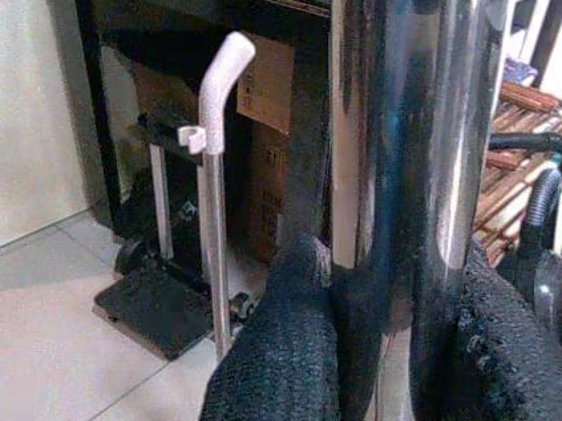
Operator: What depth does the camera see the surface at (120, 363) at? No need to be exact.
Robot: Around 104 centimetres.
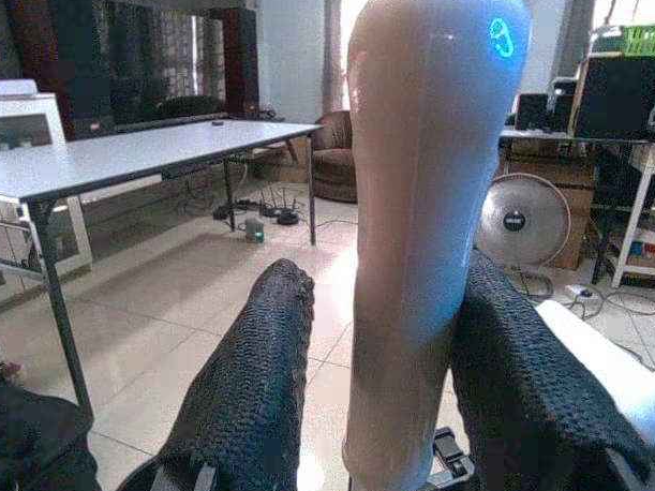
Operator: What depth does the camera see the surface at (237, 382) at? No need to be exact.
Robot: Around 6 centimetres.
